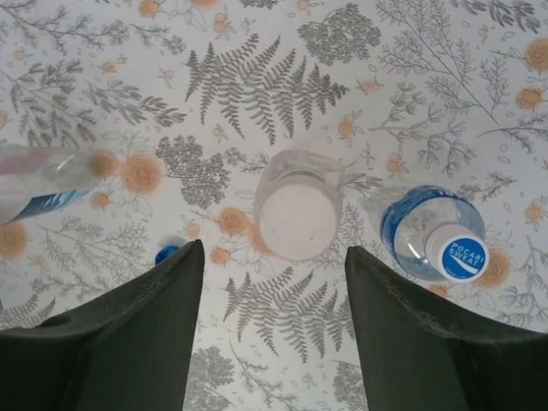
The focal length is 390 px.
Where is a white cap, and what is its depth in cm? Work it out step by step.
Location: (457, 252)
Opposite edges: (432, 232), (481, 274)
Span in pixels = √((481 − 432)² + (274 − 232)²) = 65 px
True span ≈ 3.6 cm
Distance from the camera = focal length × true span ÷ span in pixels = 390 × 3.6 ÷ 65 = 21.6 cm
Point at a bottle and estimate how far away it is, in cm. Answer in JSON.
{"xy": [12, 182], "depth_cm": 28.5}
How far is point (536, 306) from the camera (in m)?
0.38
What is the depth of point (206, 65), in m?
0.38
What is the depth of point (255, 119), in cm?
37.8
